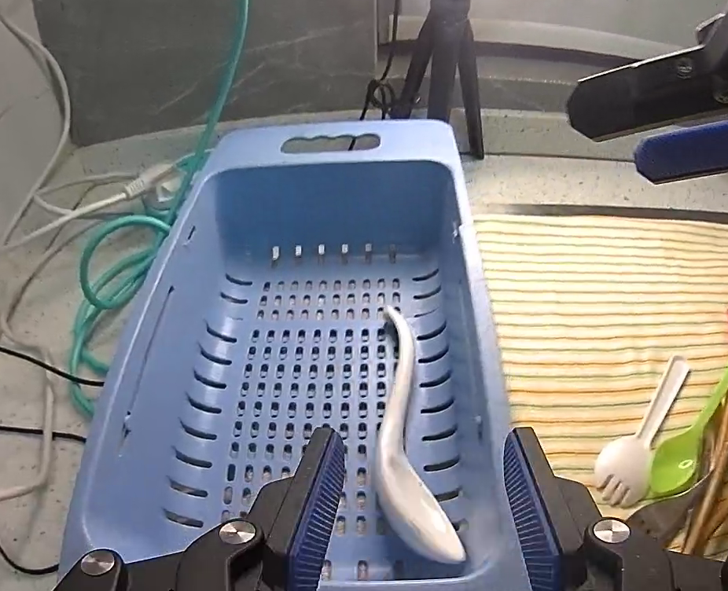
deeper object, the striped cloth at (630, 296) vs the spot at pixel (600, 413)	the striped cloth at (630, 296)
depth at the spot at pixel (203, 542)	7.5cm
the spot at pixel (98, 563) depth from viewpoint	6.7cm
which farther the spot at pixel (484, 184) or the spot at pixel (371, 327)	the spot at pixel (484, 184)
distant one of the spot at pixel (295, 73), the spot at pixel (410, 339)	the spot at pixel (295, 73)
